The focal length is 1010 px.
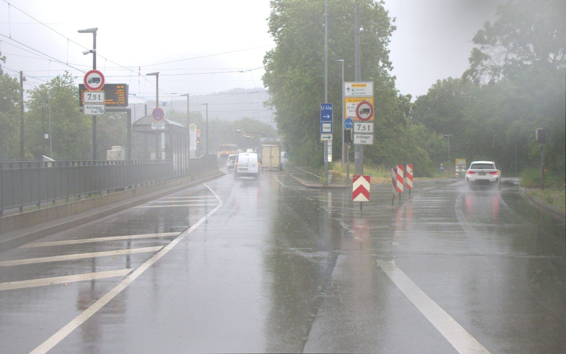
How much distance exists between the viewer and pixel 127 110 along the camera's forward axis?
28.5 meters

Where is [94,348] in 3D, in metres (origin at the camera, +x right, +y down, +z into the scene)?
(-5.27, 4.91, 28.46)

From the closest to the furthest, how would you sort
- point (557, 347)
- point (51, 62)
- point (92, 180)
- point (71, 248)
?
point (557, 347)
point (71, 248)
point (92, 180)
point (51, 62)

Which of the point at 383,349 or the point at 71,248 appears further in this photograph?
the point at 383,349

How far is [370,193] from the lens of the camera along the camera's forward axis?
2942cm

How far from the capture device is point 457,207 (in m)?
29.0

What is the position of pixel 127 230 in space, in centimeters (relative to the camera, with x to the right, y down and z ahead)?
(-432, 161, 2845)

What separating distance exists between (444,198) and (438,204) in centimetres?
26

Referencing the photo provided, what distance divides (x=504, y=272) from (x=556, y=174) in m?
33.0

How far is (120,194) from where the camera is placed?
28.6m

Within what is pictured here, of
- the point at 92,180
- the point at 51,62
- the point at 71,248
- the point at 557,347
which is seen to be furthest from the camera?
the point at 51,62

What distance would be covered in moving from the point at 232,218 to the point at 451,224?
6294mm

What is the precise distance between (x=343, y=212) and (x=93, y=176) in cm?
768

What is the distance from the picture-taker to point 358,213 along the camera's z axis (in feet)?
96.4

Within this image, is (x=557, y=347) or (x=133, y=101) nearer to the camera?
(x=557, y=347)

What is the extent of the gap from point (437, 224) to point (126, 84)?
31.7 feet

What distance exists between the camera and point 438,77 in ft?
95.3

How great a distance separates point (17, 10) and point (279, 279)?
413 inches

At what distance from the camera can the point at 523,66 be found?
62.5 meters

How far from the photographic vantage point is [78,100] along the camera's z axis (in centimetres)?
2830

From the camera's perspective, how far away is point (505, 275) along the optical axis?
28.6m

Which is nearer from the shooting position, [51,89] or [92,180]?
[92,180]

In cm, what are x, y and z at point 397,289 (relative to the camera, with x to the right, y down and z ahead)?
(336, 333, 2914)
